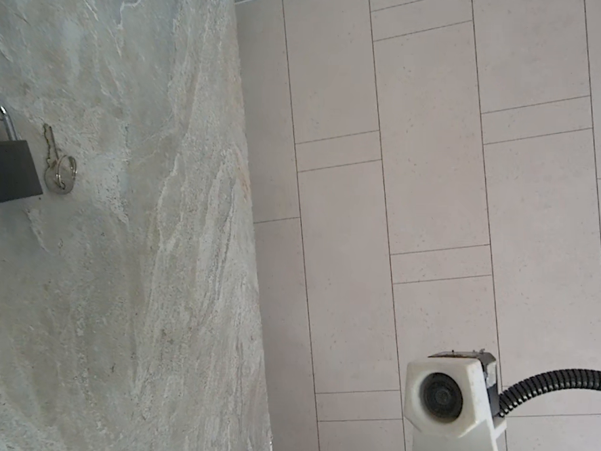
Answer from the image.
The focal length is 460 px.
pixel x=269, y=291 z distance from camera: 67 cm
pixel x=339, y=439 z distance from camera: 62 cm
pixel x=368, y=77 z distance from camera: 65 cm
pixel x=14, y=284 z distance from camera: 26 cm
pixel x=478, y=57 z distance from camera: 61 cm
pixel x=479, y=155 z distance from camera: 60 cm
